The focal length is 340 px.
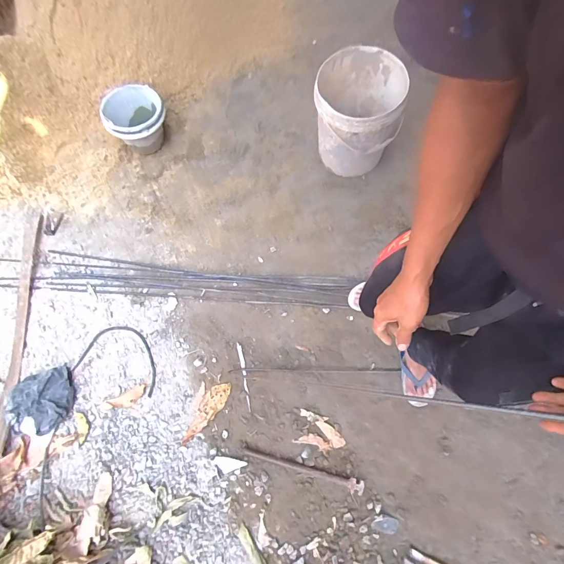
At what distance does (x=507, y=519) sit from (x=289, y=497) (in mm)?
679

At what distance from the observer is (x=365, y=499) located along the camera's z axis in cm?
108.5

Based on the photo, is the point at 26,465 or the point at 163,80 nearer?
the point at 26,465

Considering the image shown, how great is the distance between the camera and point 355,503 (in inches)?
42.61

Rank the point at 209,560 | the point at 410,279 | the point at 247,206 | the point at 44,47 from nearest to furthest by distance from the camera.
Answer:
1. the point at 410,279
2. the point at 209,560
3. the point at 247,206
4. the point at 44,47

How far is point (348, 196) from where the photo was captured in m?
1.457

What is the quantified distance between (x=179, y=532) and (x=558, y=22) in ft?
4.534

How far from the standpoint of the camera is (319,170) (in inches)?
58.15

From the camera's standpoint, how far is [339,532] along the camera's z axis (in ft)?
3.473

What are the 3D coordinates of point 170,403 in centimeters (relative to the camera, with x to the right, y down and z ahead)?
(-40.0, 43.8, 121.3)

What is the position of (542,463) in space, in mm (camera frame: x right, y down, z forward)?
(836, 581, 1080)

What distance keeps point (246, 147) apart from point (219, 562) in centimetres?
162.3

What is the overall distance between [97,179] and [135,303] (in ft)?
2.259

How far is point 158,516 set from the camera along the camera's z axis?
1.077 metres

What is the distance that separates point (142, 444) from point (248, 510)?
423 millimetres

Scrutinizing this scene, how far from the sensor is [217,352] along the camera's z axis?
4.184ft

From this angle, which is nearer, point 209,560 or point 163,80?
point 209,560

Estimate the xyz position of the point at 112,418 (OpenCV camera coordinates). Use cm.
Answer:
(-60.5, 48.8, 120.2)

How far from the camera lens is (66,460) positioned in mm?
1166

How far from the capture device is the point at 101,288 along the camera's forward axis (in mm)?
1397

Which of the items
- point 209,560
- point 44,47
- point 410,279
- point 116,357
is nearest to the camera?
point 410,279

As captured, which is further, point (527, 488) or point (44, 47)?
point (44, 47)

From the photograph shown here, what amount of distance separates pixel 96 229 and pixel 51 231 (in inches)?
8.24
